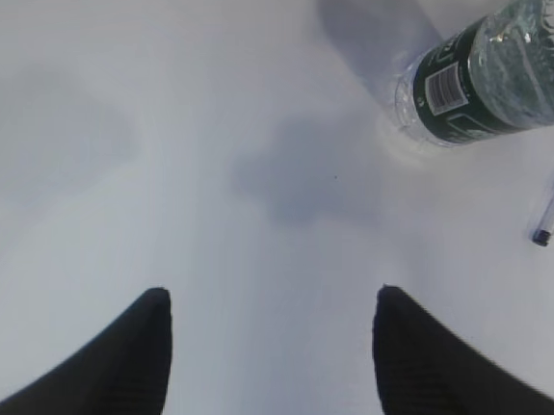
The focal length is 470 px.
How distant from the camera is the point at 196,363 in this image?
0.27 metres

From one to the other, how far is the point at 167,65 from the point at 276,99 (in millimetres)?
64

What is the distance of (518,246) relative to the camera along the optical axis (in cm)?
31.1

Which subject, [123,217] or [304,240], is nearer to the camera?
[123,217]

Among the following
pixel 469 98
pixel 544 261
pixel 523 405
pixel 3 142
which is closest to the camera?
pixel 523 405

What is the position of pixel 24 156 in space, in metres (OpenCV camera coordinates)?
(-0.131, -0.027, 0.244)

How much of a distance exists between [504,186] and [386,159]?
0.08 meters

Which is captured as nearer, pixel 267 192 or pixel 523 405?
pixel 523 405

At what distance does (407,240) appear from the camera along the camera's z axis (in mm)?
294

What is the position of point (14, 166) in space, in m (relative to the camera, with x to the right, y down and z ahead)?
(-0.135, -0.021, 0.243)

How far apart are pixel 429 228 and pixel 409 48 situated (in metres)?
0.11

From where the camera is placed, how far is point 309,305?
11.03 inches

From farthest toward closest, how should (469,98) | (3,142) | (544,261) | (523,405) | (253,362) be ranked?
(544,261)
(253,362)
(3,142)
(469,98)
(523,405)

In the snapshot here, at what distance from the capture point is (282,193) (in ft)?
0.90

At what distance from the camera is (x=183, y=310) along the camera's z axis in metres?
0.26

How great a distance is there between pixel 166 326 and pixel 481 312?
0.822 ft

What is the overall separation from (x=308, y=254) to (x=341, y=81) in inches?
4.14

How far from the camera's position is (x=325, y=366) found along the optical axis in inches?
11.13

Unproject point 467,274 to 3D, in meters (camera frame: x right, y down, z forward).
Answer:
(0.119, 0.042, 0.303)

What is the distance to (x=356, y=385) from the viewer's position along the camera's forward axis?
11.30 inches

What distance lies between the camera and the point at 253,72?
271 millimetres

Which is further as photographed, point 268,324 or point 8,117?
point 268,324

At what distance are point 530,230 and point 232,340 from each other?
203mm
